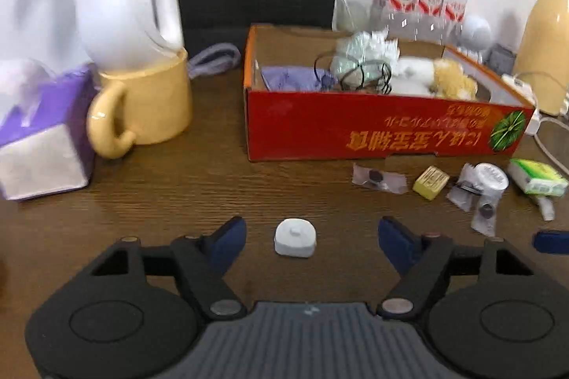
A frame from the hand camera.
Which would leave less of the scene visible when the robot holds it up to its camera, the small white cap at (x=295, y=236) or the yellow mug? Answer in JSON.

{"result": "the yellow mug"}

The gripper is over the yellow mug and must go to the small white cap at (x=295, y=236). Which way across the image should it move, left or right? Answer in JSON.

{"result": "right"}

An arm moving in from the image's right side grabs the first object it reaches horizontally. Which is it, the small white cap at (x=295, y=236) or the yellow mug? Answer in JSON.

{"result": "the small white cap"}

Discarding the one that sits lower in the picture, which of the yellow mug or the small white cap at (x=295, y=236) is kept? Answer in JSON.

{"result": "the yellow mug"}

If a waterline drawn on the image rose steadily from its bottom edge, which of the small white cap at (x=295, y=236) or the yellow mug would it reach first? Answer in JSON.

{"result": "the small white cap"}

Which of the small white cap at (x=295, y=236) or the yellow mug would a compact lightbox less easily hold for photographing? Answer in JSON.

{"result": "the yellow mug"}

